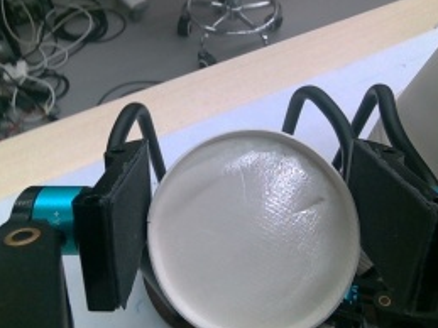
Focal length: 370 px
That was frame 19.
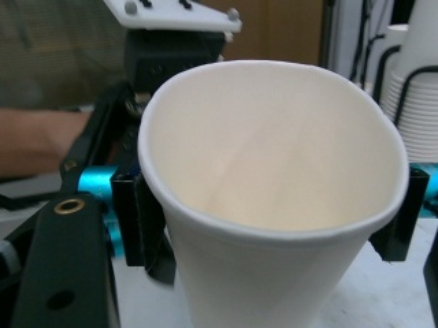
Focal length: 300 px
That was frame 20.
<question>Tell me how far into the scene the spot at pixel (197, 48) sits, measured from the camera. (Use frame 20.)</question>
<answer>Around 16.8 centimetres.</answer>
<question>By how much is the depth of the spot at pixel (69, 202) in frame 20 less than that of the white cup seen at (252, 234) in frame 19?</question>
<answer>2.2 centimetres.</answer>
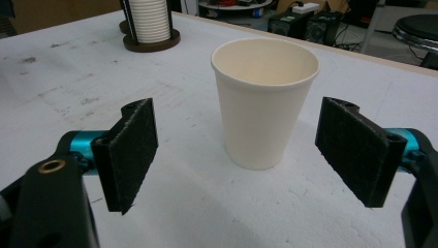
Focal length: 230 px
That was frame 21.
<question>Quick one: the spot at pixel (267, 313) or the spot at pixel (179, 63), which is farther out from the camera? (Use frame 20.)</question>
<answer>The spot at pixel (179, 63).</answer>
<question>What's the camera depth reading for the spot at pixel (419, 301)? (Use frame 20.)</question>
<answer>Around 20.3 centimetres.</answer>
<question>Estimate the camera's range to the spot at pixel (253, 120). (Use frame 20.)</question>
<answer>Around 10.2 centimetres.</answer>
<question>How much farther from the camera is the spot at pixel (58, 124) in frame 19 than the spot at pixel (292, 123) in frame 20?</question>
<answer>23.0 centimetres.</answer>
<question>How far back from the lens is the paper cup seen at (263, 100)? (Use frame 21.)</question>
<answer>Around 14.0 centimetres.</answer>
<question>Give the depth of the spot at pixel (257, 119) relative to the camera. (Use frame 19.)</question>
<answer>Around 31.5 centimetres.</answer>
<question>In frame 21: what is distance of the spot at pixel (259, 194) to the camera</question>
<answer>Around 17.5 centimetres.</answer>
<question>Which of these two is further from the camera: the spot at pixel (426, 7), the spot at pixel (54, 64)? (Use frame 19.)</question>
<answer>The spot at pixel (54, 64).</answer>
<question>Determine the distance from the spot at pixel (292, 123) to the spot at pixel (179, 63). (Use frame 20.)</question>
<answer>Around 9.3 centimetres.</answer>
